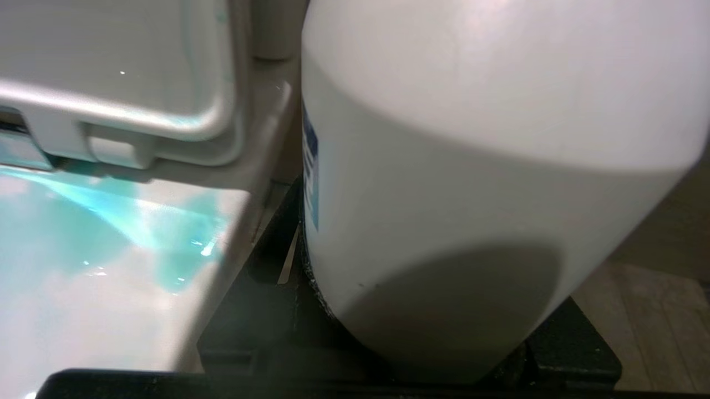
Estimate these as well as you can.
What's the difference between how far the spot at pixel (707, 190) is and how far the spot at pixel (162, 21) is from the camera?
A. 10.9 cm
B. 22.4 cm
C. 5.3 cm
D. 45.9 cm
D.
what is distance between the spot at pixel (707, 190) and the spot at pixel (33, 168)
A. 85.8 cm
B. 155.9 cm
A.
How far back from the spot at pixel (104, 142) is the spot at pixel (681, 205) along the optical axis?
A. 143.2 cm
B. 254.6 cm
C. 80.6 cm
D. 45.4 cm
D.
